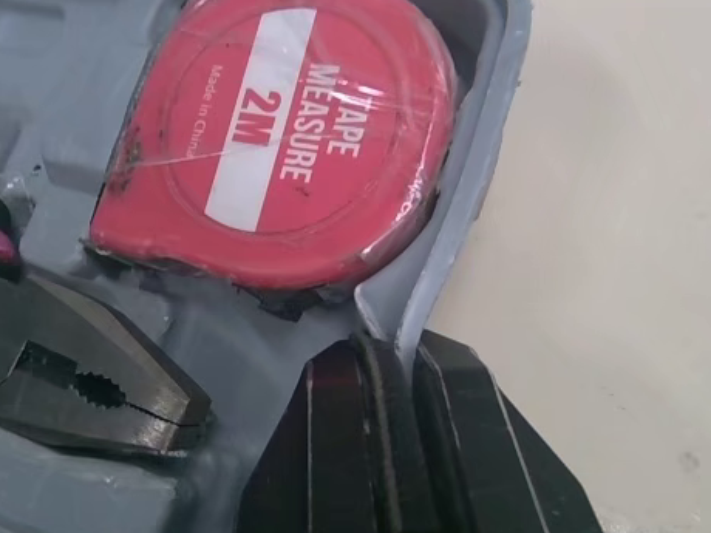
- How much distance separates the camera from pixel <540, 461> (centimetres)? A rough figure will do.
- 6 centimetres
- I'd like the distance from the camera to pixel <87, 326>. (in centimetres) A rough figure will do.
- 10 centimetres
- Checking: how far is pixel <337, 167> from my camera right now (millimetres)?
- 93 millimetres
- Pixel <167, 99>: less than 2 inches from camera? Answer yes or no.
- no
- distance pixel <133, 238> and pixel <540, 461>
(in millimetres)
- 69 millimetres
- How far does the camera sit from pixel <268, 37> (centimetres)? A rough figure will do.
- 10 centimetres
